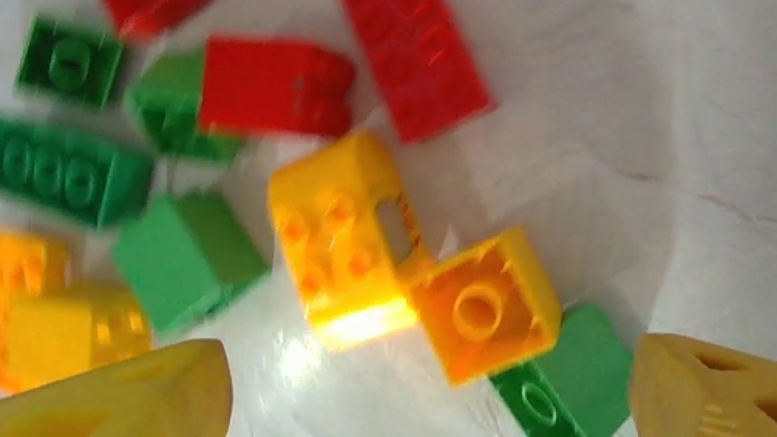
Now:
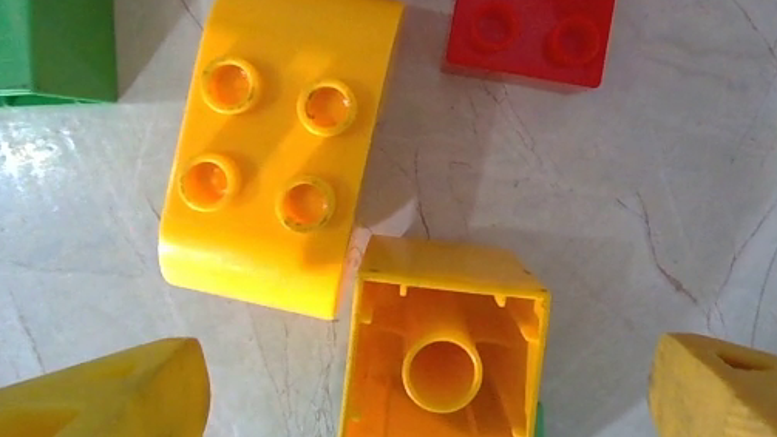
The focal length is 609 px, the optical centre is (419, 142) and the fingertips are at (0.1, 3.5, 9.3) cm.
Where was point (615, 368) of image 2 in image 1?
[638, 253]
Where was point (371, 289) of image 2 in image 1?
[414, 291]
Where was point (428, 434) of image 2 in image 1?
[491, 349]
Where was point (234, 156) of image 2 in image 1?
[316, 262]
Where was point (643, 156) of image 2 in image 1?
[565, 115]
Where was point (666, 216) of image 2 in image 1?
[604, 140]
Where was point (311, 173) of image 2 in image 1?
[353, 246]
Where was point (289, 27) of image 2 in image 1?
[306, 184]
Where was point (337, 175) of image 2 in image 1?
[365, 239]
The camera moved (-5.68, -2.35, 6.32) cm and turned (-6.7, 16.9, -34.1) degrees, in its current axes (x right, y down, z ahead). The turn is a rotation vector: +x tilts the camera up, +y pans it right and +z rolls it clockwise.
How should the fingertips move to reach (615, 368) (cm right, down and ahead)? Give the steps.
Match in image 1: (638, 253)
Lens distortion: small
Corrected for the turn = (638, 253) rotated by (6.7, -16.9, 34.1) degrees = (385, 227)
Shift in x = 385 − 615 = -230 px
Pixels from centre = 385 − 419 = -34 px
Depth = (focal length × move right − pixels from centre × move ahead) / shift = (609 × (-5.68) − (-34) × 6.32) / (-230) = (-3459.12 − (-214.88)) / (-230) = -3244.24 / (-230) = 14.1 cm
Right of the camera = (x − centre x) × depth / focal length = (615 − 419) × 14.1 / 609 = 4.5 cm
Down from the camera = (y − centre y) × depth / focal length = (368 − 142) × 14.1 / 609 = 5.2 cm
From the fingertips = (right, down, depth) − fingertips = (4.5, 5.2, 14.1) − (0.1, 3.5, 9.3) = (4.4, 1.7, 4.8) cm
Between the fingers? no
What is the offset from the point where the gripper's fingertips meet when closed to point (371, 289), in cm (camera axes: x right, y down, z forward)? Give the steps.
Match in image 1: (414, 291)
Lens distortion: small
Corrected for the turn = (414, 291) rotated by (6.7, -16.9, 34.1) degrees = (173, 145)
Shift in x = 173 − 371 = -198 px
Pixels from centre = 173 − 419 = -246 px
Depth = (focal length × move right − pixels from centre × move ahead) / shift = (609 × (-5.68) − (-246) × 6.32) / (-198) = (-3459.12 − (-1554.72)) / (-198) = -1904.4 / (-198) = 9.6 cm
Right of the camera = (x − centre x) × depth / focal length = (371 − 419) × 9.6 / 609 = -0.8 cm
Down from the camera = (y − centre y) × depth / focal length = (289 − 142) × 9.6 / 609 = 2.3 cm
From the fingertips = (right, down, depth) − fingertips = (-0.8, 2.3, 9.6) − (0.1, 3.5, 9.3) = (-0.9, -1.2, 0.3) cm
Between the fingers? maybe
